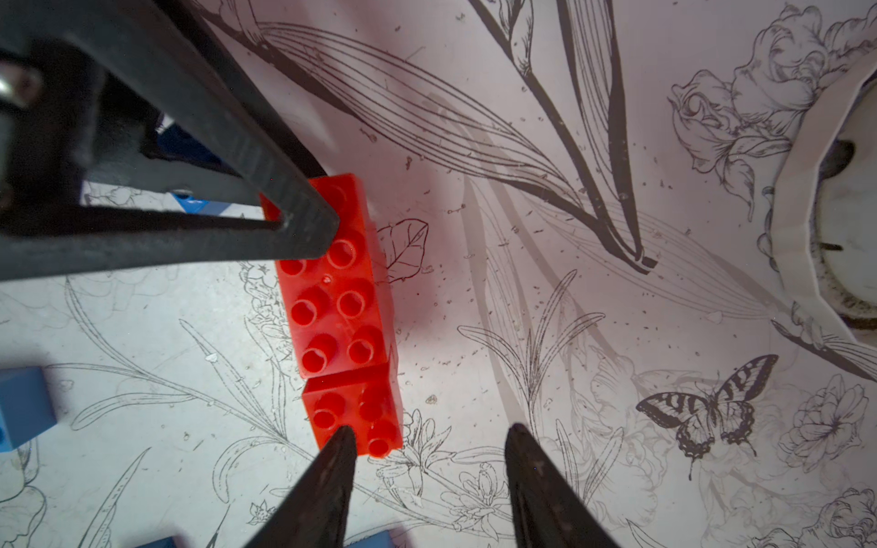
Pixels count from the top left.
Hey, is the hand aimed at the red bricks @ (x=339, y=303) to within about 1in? no
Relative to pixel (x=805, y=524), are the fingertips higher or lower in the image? higher
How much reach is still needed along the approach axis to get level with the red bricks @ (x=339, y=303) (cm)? 2.3cm
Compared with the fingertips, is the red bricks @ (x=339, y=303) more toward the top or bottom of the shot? top
